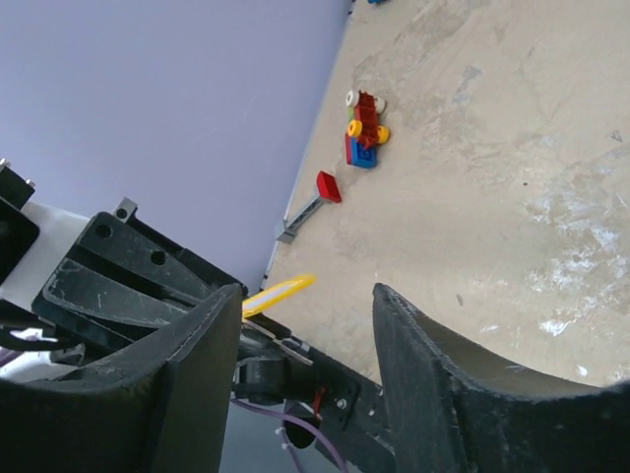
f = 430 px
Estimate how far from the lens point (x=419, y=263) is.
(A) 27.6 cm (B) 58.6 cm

B

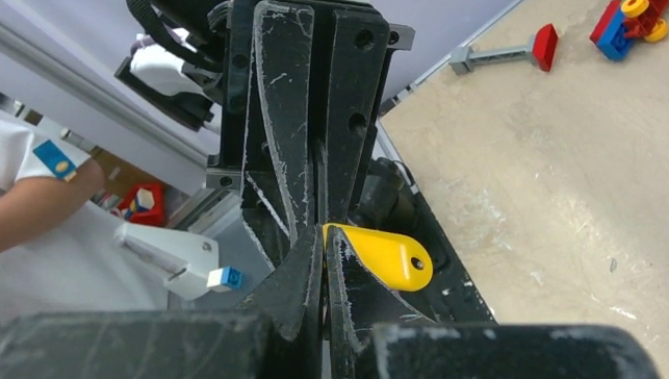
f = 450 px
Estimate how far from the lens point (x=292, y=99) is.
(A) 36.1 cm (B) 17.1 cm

B

